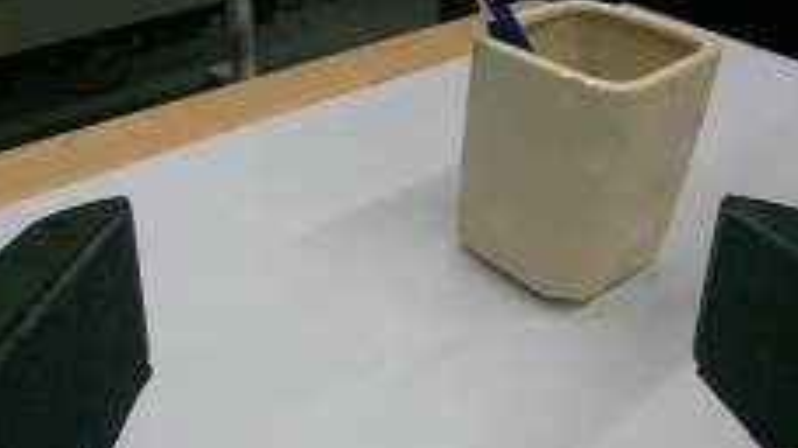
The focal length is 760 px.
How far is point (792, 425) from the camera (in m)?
0.094
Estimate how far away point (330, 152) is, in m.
0.463
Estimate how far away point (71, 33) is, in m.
1.679
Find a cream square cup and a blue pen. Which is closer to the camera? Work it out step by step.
Cream square cup: at (586, 113), depth ≈ 28.4 cm
Blue pen: at (509, 33), depth ≈ 32.3 cm
Depths: 28.4 < 32.3
Answer: cream square cup
